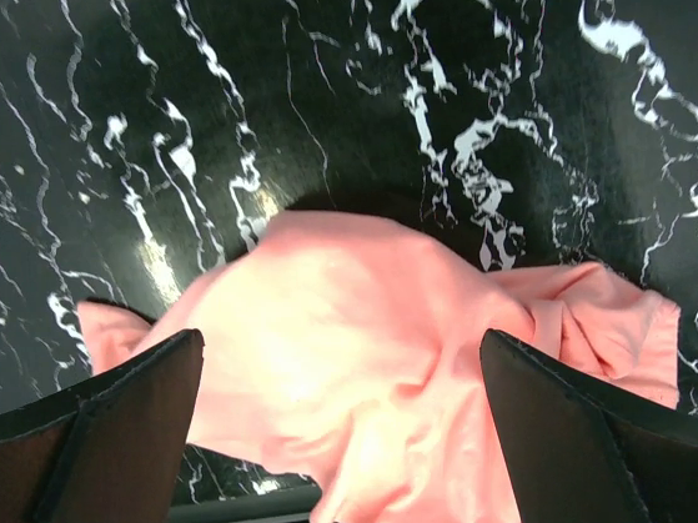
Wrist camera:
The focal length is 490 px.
**Question:** Is the distance from the camera to pixel (687, 58) smaller than the distance from the camera to pixel (5, 91)?
**Answer:** yes

**Question:** camera to pixel (251, 83) distance pls
**Answer:** roughly 28.1cm

**Question:** Please give distance of pixel (5, 91) from pixel (251, 83).
**Answer:** roughly 16.6cm

**Question:** Estimate the distance that separates pixel (65, 204) and pixel (55, 131).
**Answer:** roughly 4.7cm

**Question:** Assess if pixel (420, 467) is at a larger distance from the camera than pixel (65, 204).
**Answer:** no

